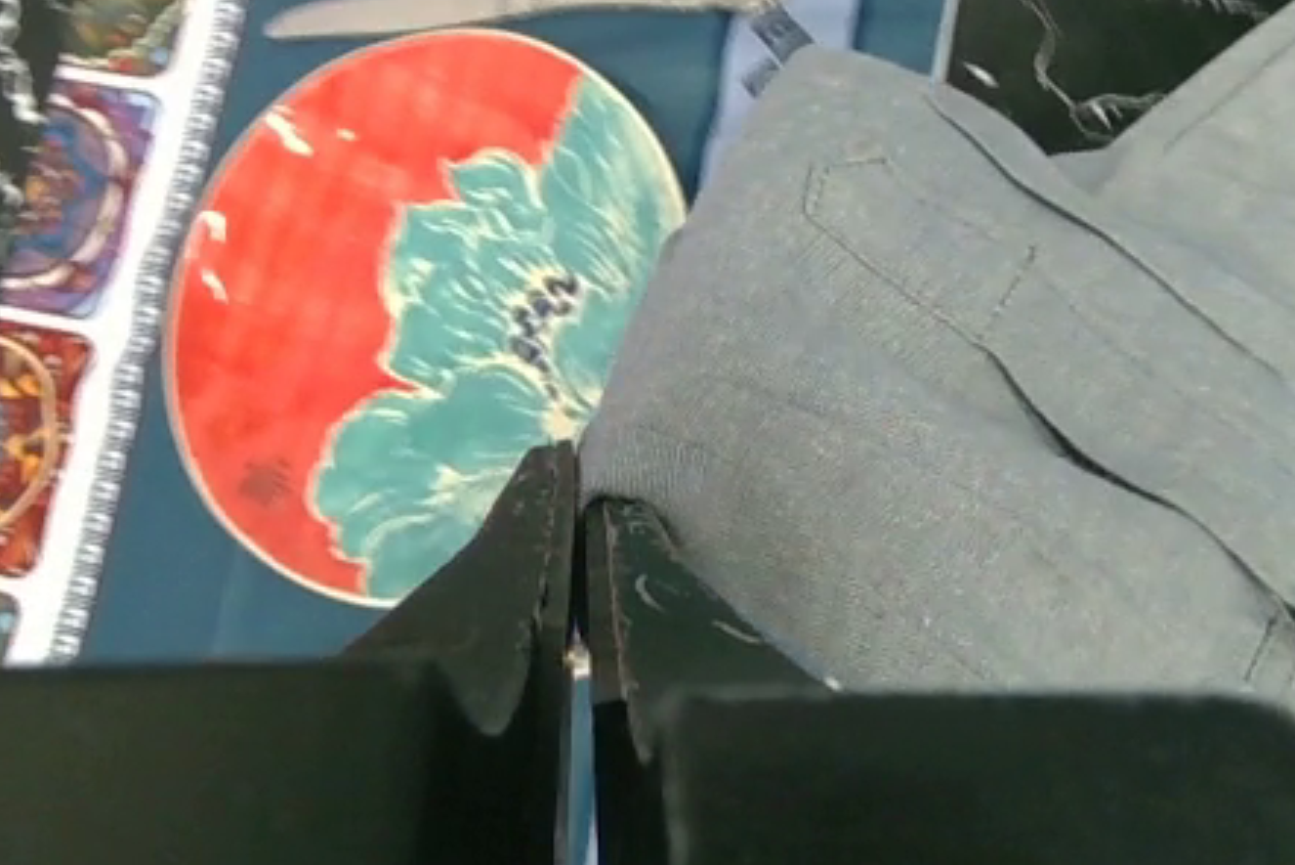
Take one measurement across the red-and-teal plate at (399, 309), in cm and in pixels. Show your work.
Physical size ≈ 21.6 cm
Edge pixels: (273, 566), (523, 39)
Apparent size = √((523 - 273)² + (566 - 39)²) = 583 px
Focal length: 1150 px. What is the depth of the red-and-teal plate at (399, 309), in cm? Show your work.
Distance from the camera = focal length × physical size / apparent size = 1150 × 21.6 / 583 = 42.6 cm
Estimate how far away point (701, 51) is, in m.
0.434
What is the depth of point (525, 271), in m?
0.428
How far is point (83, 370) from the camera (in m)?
0.496
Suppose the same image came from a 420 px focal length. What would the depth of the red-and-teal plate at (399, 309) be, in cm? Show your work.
Distance from the camera = focal length × physical size / apparent size = 420 × 21.6 / 583 = 15.6 cm
